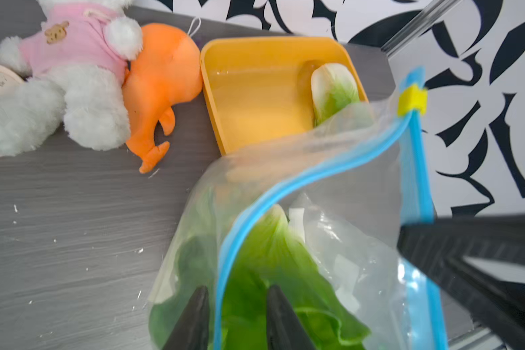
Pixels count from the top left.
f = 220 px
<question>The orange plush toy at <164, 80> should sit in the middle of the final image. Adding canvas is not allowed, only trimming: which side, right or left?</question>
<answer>Right</answer>
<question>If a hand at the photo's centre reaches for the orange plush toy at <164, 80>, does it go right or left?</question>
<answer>Left</answer>
